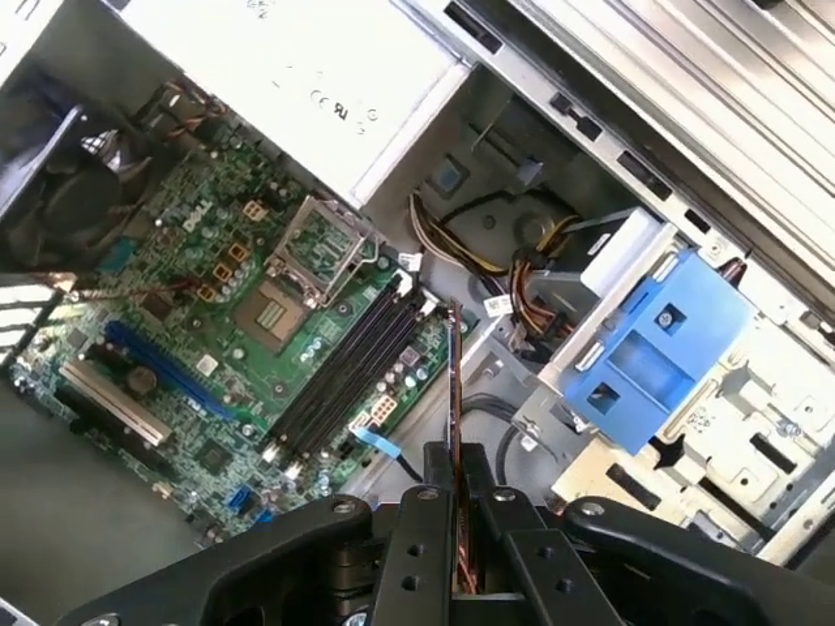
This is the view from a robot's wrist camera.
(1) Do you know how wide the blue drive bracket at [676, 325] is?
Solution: Approx. 4.4 cm.
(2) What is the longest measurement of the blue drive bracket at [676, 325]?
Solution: Approx. 8.0 cm.
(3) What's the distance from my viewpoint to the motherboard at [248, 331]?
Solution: Approx. 36.7 cm.
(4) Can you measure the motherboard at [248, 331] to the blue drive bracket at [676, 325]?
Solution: Approx. 27.5 cm.
